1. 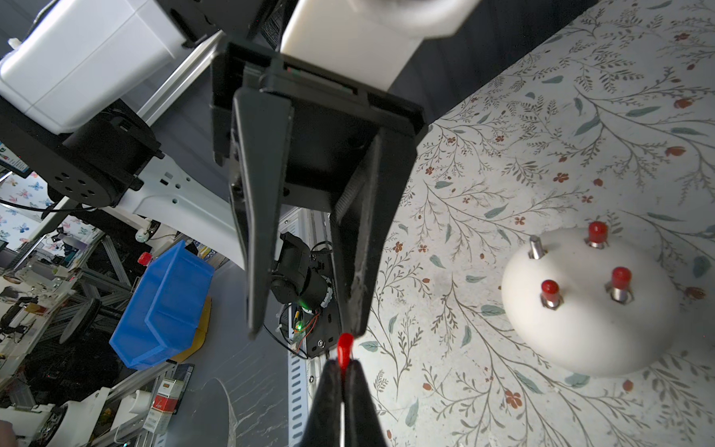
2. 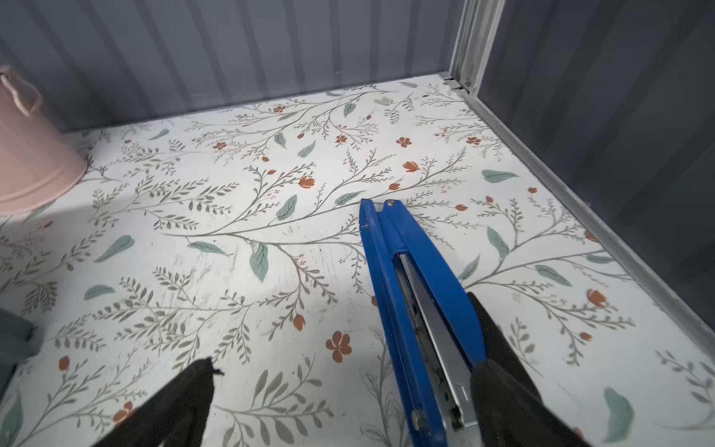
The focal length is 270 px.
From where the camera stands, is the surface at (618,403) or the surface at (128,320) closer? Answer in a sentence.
Of the surface at (618,403) and the surface at (128,320), nearest the camera position is the surface at (618,403).
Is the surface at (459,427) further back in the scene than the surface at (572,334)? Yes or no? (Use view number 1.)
yes
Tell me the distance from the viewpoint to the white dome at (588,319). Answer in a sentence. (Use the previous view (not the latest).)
The white dome at (588,319) is at a depth of 21.0 cm.
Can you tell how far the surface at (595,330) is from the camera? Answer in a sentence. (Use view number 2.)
The picture puts the surface at (595,330) at a depth of 17.8 cm.
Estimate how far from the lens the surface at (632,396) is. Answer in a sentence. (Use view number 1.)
From where the picture was taken, the surface at (632,396) is about 24.8 cm away.
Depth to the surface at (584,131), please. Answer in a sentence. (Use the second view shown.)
The estimated depth of the surface at (584,131) from the camera is 30.2 cm.
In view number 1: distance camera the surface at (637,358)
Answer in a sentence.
The surface at (637,358) appears at a camera distance of 20.2 cm.
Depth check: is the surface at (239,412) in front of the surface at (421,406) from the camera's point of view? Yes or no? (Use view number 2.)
no
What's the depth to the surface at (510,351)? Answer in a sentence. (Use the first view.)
The scene depth at the surface at (510,351) is 31.2 cm.
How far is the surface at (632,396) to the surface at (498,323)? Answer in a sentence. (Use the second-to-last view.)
The real-world distance between the surface at (632,396) and the surface at (498,323) is approximately 11.5 cm.
